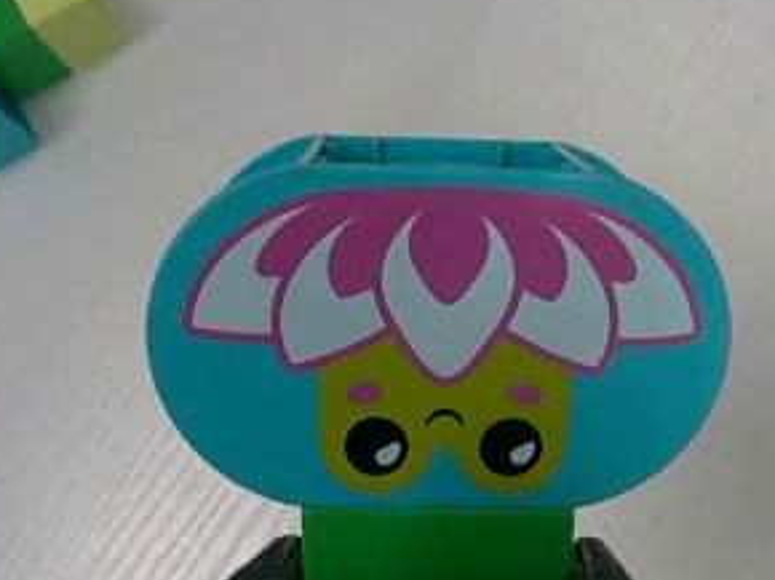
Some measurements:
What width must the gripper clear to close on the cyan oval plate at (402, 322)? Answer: about 43 mm
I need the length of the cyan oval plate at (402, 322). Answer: about 61 mm
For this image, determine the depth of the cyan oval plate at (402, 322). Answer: about 109 mm
